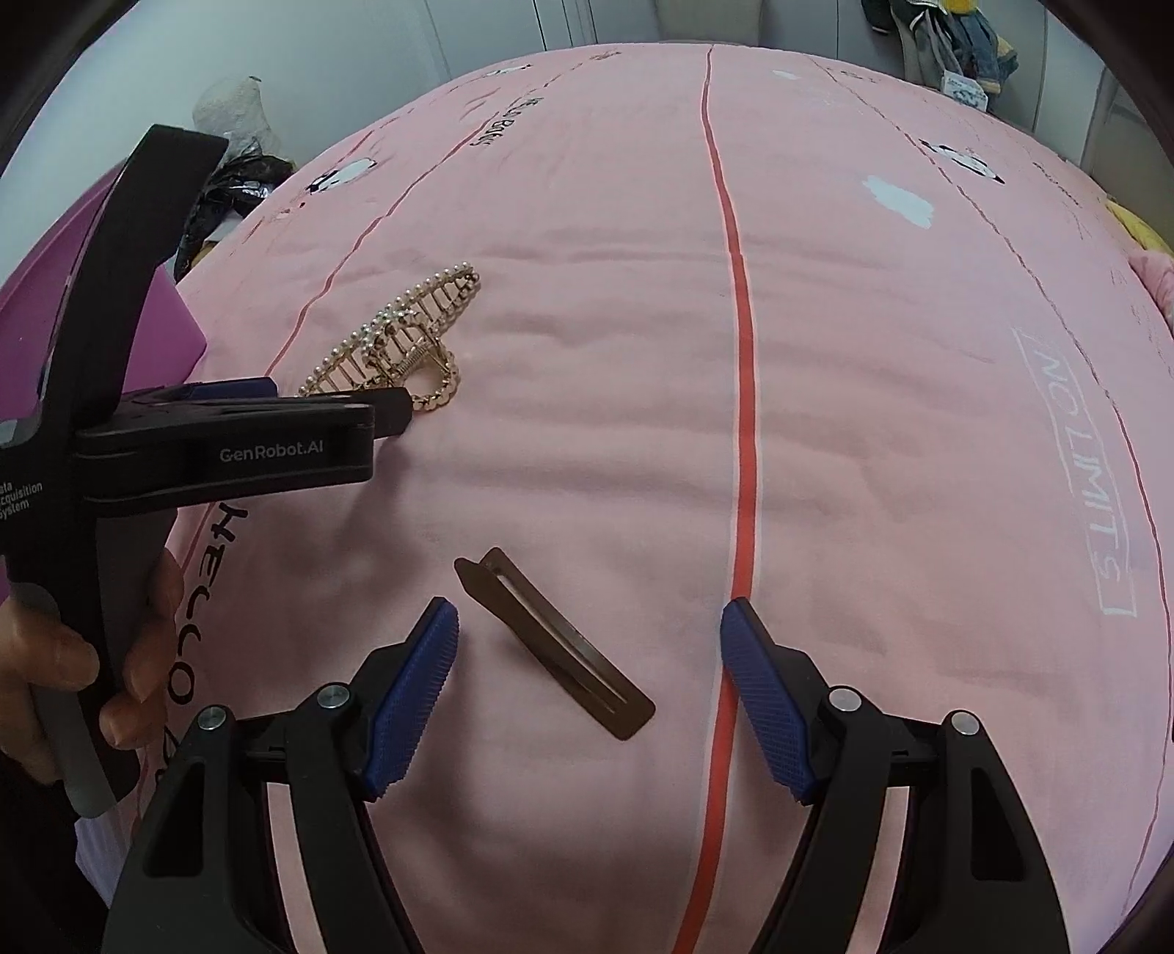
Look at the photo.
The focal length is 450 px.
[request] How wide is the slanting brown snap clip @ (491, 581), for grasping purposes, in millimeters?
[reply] 14 millimeters
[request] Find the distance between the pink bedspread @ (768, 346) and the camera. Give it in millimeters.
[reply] 161 millimeters
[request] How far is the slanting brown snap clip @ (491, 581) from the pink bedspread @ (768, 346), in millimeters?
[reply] 135 millimeters
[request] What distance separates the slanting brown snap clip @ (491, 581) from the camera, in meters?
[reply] 0.13 meters
